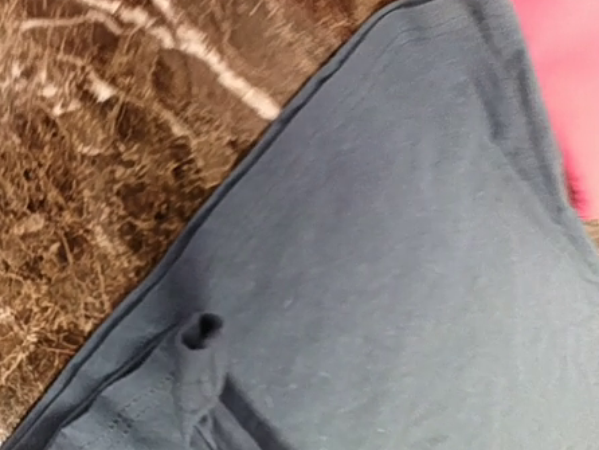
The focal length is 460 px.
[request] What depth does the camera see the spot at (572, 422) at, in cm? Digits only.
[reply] 33.3
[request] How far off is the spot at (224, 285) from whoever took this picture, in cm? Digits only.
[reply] 17.4
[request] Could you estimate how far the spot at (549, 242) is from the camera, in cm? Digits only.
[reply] 28.7
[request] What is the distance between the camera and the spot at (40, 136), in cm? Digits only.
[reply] 14.2
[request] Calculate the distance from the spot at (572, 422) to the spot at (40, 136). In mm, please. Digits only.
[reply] 434
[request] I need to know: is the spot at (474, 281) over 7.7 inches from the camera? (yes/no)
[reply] yes
